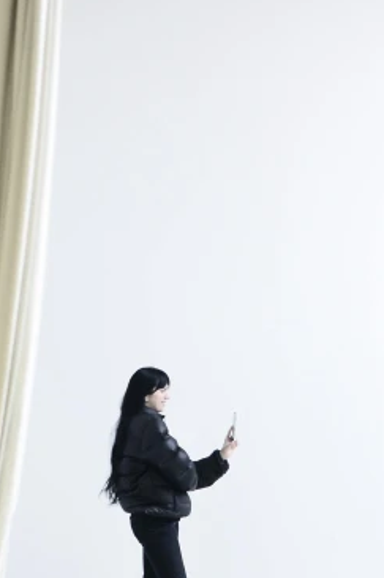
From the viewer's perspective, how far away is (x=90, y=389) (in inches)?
265

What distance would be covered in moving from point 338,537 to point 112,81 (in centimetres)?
276

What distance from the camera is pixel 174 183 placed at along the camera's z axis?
6.83 m

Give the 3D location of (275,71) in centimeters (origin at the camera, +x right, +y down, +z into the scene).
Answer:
(45, -117, 686)

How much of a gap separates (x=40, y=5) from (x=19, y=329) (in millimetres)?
853

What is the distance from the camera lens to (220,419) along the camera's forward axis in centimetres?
666

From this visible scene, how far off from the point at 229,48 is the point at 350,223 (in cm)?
116

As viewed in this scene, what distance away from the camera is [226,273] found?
6725 mm

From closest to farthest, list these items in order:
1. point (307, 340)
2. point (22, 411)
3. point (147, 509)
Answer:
1. point (22, 411)
2. point (147, 509)
3. point (307, 340)

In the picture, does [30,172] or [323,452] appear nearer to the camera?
[30,172]

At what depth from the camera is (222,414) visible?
666cm

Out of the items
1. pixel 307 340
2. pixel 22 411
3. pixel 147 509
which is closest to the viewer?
pixel 22 411

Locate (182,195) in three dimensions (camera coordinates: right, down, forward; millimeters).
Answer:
(-52, -506, 6810)

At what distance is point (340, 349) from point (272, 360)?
1.20 ft

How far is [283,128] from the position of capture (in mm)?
6818

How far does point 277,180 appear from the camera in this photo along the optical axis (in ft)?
22.3

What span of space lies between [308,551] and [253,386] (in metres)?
0.93

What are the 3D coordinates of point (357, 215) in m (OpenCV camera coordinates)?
(0.89, -0.39, 6.72)

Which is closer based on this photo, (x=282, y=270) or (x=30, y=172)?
(x=30, y=172)

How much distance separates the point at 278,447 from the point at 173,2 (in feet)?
8.17

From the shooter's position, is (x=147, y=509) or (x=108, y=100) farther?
(x=108, y=100)

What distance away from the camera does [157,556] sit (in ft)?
18.5

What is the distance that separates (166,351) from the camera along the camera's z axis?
671 centimetres
